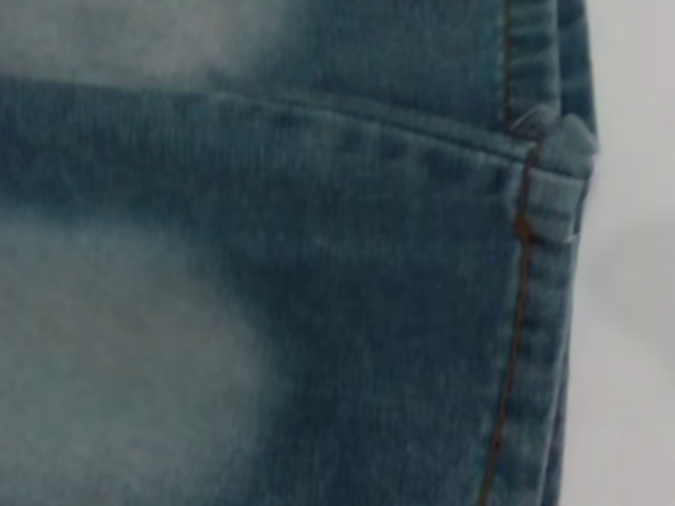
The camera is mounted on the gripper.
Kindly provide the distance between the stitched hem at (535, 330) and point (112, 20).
17.5 cm
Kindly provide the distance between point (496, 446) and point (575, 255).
5.9 cm
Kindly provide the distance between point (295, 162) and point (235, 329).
5.1 cm
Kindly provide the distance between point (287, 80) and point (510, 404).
12.4 cm
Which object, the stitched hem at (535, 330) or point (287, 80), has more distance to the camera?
point (287, 80)
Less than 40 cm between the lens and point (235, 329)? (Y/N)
Y
